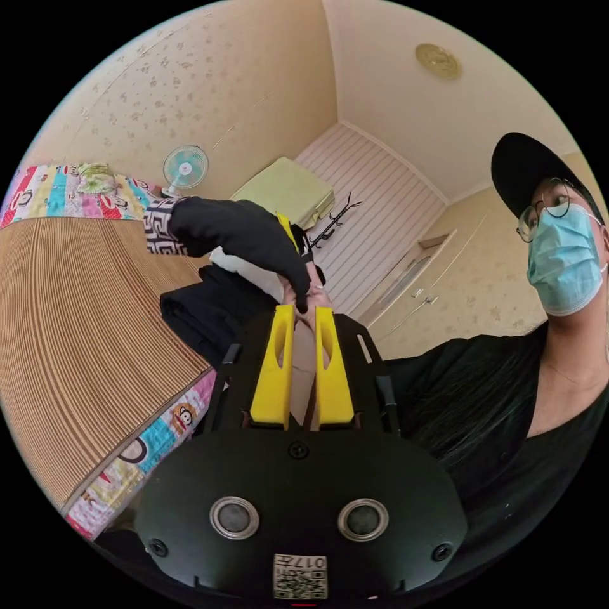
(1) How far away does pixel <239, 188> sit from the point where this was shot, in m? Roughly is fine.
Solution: 2.07
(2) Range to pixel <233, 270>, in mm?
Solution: 682
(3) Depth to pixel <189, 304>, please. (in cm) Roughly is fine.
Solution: 48
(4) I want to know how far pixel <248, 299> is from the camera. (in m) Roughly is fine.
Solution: 0.63
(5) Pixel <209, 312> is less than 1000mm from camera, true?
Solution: yes
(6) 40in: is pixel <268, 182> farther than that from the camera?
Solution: yes
